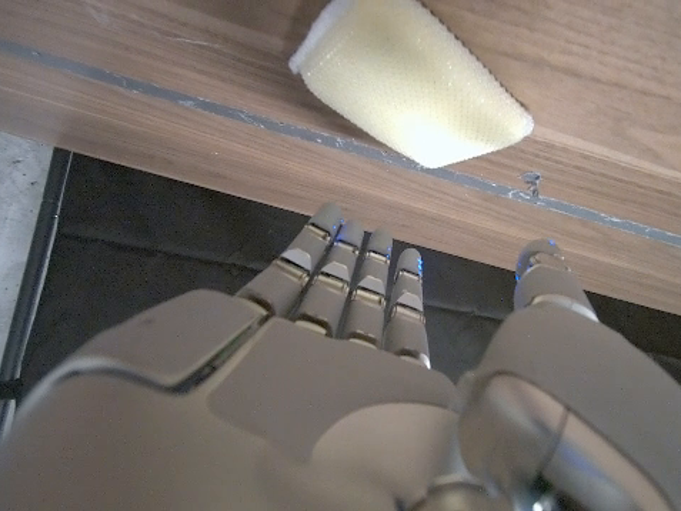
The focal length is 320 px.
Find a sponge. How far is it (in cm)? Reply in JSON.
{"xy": [383, 63], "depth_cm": 13.2}
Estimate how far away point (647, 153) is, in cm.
17.4
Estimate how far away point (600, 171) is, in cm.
20.1
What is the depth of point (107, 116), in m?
0.300
